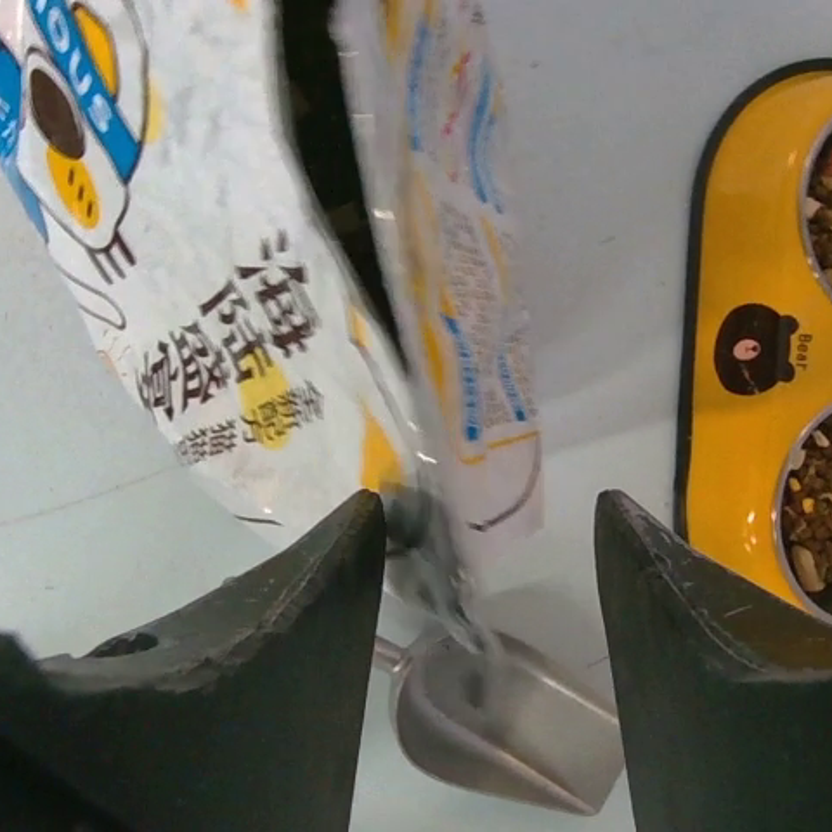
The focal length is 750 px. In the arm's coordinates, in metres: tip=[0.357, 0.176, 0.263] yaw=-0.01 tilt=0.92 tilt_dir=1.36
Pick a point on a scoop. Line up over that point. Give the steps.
Scoop: at (507, 728)
Where the gripper would land: (368, 457)
Gap right in the picture ~ 0.073 m
Gap up in the picture ~ -0.149 m
Picture right, in the arm's axes = (cos(yaw), sin(yaw)) = (cos(-0.01), sin(-0.01)) = (1.000, -0.010)
Picture up, in the arm's axes = (-sin(yaw), cos(yaw)) = (0.010, 1.000)
Move = gap right * picture right + gap up * picture up = 0.073 * (1.000, -0.010) + (-0.149) * (0.010, 1.000) = (0.072, -0.150) m
Goal = tip + move = (0.357, 0.176) + (0.072, -0.150) = (0.429, 0.026) m
Length of the move = sqrt(0.072**2 + (-0.150)**2) = 0.166 m
Lined up before the move (within 0.02 m)? 0.166 >= 0.02, so no
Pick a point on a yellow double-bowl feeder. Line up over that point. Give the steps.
Yellow double-bowl feeder: at (787, 356)
Where the gripper would land: (368, 457)
Gap right in the picture ~ 0.222 m
Gap up in the picture ~ 0.053 m
Picture right, in the arm's axes = (cos(yaw), sin(yaw)) = (cos(-0.01), sin(-0.01)) = (1.000, -0.010)
Picture up, in the arm's axes = (-sin(yaw), cos(yaw)) = (0.010, 1.000)
Move = gap right * picture right + gap up * picture up = 0.222 * (1.000, -0.010) + 0.053 * (0.010, 1.000) = (0.223, 0.051) m
Goal = tip + move = (0.357, 0.176) + (0.223, 0.051) = (0.580, 0.227) m
Length of the move = sqrt(0.223**2 + 0.051**2) = 0.229 m
Lined up before the move (within 0.02 m)? 0.229 >= 0.02, so no
